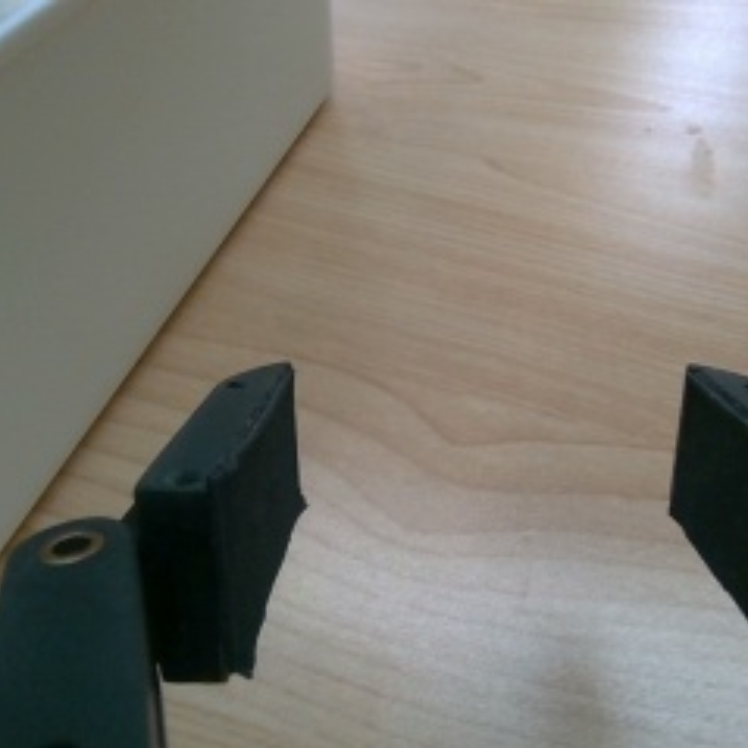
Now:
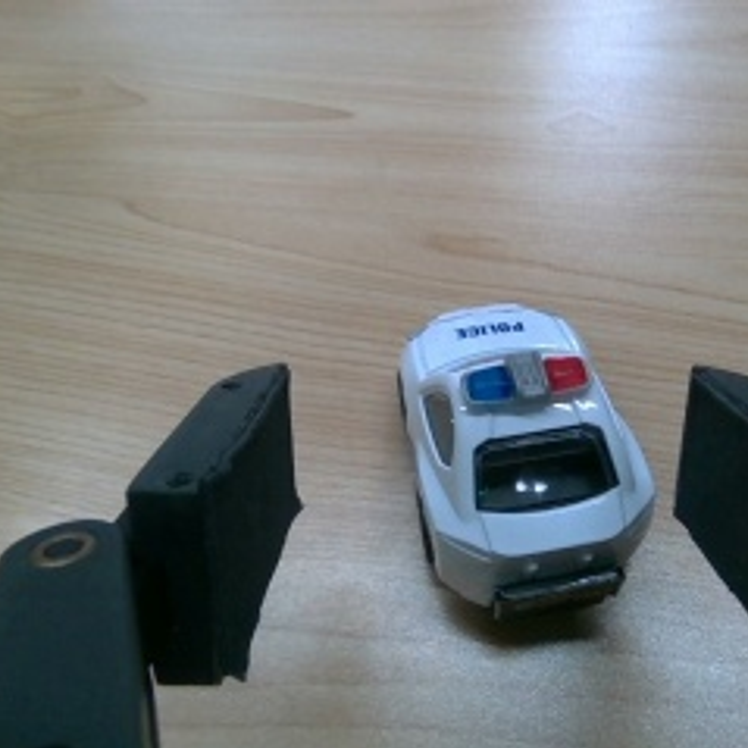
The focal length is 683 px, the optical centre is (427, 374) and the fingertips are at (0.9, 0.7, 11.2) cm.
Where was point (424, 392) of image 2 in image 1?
out of view
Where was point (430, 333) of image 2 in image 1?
out of view
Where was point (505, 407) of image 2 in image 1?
out of view
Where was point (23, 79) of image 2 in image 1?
[369, 52]
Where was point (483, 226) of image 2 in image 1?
out of view
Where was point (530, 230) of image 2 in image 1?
out of view
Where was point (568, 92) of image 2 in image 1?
out of view
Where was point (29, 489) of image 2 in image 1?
[465, 376]
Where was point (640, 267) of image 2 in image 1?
out of view
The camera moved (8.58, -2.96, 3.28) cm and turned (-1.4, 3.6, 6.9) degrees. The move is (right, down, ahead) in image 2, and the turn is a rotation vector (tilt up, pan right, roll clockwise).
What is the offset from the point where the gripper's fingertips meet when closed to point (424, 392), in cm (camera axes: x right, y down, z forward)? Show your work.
Same point in image 1: out of view, so can't triangulate
Depth by eye ≈ 13.0 cm
Right of the camera = (x - centre x) × depth / focal length = (424 - 427) × 13.0 / 683 = -0.1 cm
Down from the camera = (y - centre y) × depth / focal length = (392 - 374) × 13.0 / 683 = 0.3 cm
Offset = (right, down, depth) - fingertips = (-0.1, 0.3, 13.0) - (0.9, 0.7, 11.2) = (-1.0, -0.4, 1.8) cm
Is that point where the fingertips would close? no
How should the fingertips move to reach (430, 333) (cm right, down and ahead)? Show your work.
Same point in image 1: out of view, so can't triangulate
Depth by eye ≈ 14.5 cm
Right of the camera = (x - centre x) × depth / focal length = (430 - 427) × 14.5 / 683 = 0.1 cm
Down from the camera = (y - centre y) × depth / focal length = (333 - 374) × 14.5 / 683 = -0.9 cm
Offset = (right, down, depth) - fingertips = (0.1, -0.9, 14.5) - (0.9, 0.7, 11.2) = (-0.8, -1.6, 3.3) cm
Is that point where the fingertips would close? no
